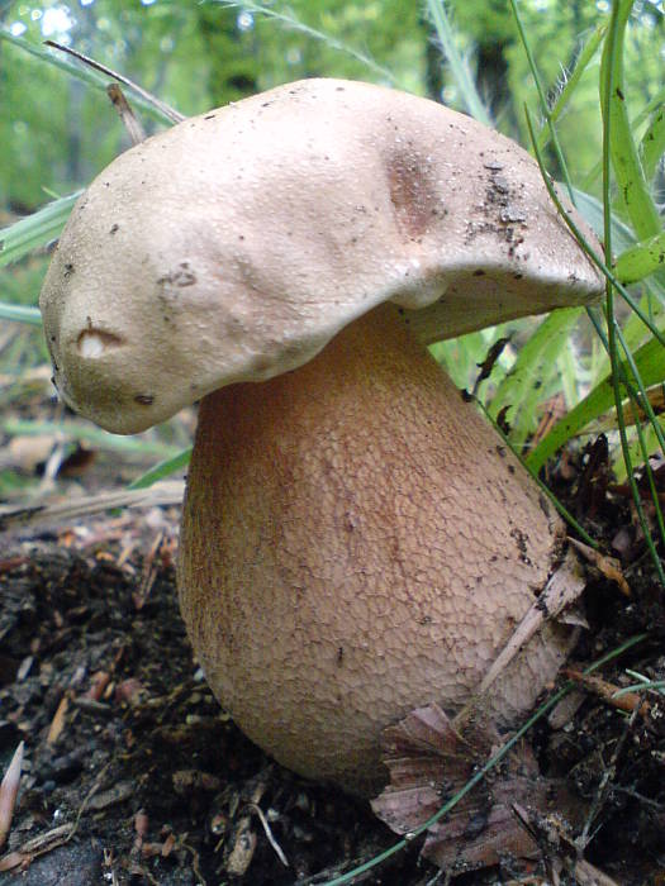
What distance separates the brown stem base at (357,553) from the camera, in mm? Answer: Roughly 177 millimeters
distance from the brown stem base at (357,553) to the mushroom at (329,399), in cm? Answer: Roughly 2.9 centimeters
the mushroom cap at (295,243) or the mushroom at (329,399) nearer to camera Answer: The mushroom cap
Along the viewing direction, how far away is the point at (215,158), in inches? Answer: Roughly 6.2 inches
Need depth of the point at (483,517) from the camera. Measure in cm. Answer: Roughly 18.5 centimeters
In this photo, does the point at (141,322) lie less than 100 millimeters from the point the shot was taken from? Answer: No
